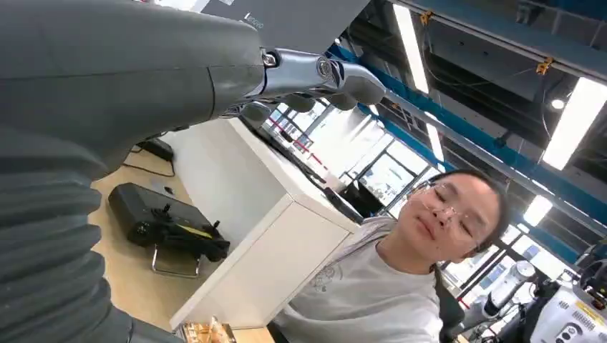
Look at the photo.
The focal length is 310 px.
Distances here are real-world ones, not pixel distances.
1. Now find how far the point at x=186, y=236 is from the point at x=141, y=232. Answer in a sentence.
The Euclidean distance from the point at x=141, y=232 to the point at x=186, y=236 measures 6.4 cm.
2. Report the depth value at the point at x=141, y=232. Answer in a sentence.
From the lens, the point at x=141, y=232 is about 45.0 cm away.
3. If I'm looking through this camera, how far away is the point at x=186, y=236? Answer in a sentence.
The distance between the lens and the point at x=186, y=236 is 48.1 cm.
